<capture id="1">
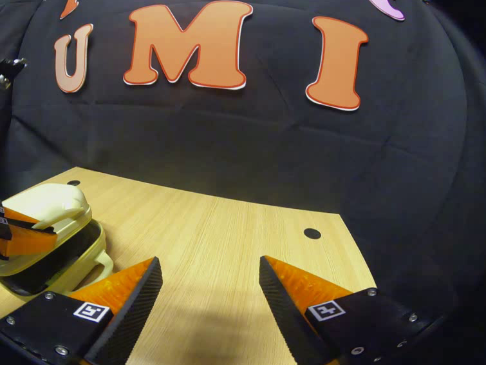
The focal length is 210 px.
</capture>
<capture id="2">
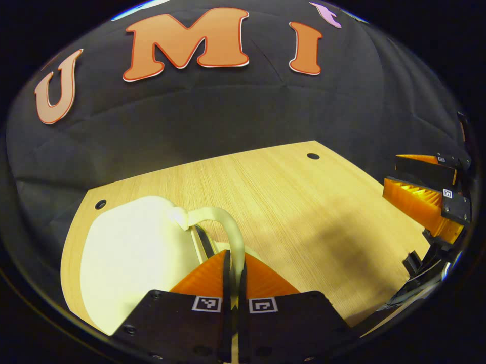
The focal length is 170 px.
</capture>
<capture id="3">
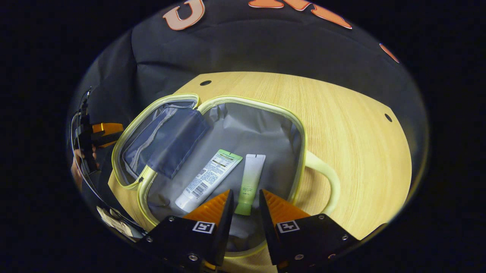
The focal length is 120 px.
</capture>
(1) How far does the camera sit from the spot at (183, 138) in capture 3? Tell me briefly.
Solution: Close to 21.7cm.
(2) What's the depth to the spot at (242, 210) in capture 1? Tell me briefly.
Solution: Roughly 64.3cm from the viewpoint.
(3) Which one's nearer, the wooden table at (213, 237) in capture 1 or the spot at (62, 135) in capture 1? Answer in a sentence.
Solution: That's the wooden table at (213, 237) in capture 1.
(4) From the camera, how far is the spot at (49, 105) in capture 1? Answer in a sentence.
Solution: I'd say 52.8cm.
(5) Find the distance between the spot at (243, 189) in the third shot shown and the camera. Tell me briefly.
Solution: About 18.2cm from the camera.
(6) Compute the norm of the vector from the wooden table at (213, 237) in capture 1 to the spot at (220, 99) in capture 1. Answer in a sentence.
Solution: That's roughly 41.0cm.
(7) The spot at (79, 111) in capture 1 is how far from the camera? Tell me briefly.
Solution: About 54.6cm from the camera.
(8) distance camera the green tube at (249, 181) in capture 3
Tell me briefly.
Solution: 19.0cm from the camera.
